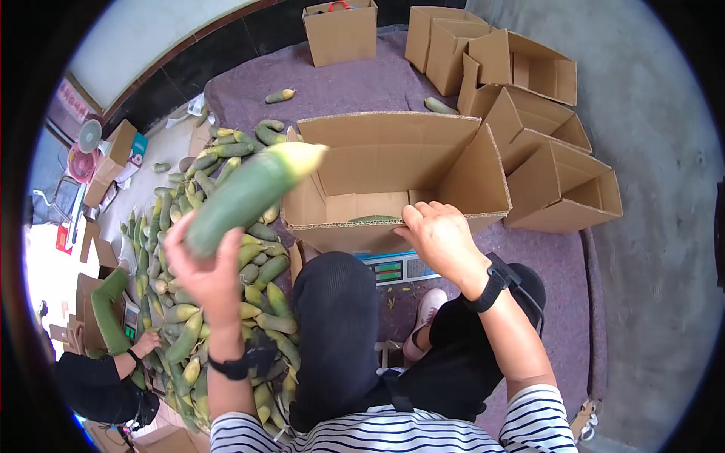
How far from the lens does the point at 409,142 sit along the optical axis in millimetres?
437

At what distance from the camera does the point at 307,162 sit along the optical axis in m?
0.243

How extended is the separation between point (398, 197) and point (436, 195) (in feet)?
0.376

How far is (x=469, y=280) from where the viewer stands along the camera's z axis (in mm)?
261

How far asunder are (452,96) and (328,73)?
0.628 m

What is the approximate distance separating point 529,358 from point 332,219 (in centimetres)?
57.8

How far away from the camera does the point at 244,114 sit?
0.894 meters

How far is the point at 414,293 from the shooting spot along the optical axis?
721 millimetres

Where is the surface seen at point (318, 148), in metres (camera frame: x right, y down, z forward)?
(-0.074, -0.105, 0.261)

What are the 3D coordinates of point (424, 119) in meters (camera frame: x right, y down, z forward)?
(0.081, -0.206, 0.371)

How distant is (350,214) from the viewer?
2.135 ft

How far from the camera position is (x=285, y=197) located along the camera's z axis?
1.013 feet

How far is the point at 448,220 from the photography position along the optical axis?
0.915 feet

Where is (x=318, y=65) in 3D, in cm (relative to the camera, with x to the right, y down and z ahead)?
(-32.3, -91.0, 96.5)

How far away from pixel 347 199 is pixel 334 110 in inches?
20.57

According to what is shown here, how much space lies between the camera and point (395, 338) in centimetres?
67.8
